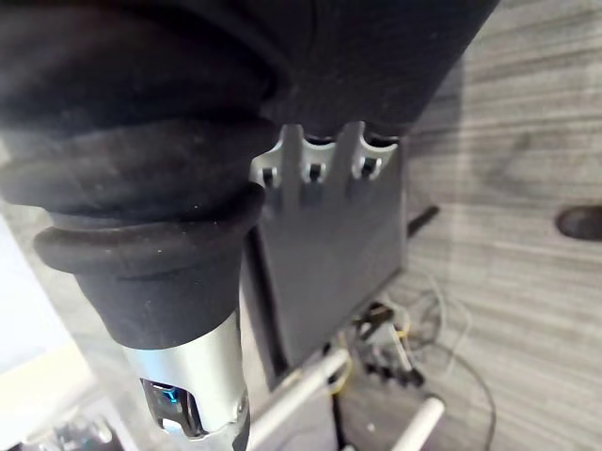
### What's the camera depth reading for the spot at pixel <256, 255> (inches)? Just the number.
12.2

### Could you check which is nearer to the camera, the spot at pixel <501, 278> or the spot at pixel <262, 139>?
spot at pixel <262, 139>

### Out of the spot at pixel <410, 190> and the spot at pixel <530, 163>, which one is the farther away?
spot at pixel <410, 190>

### What depth would a depth sensor at the camera report for the spot at pixel <485, 256> (inches)? Just the number.
26.2

### Estimate the distance from the camera to the spot at pixel <441, 110>. Give it in inches. Just the number.
24.2

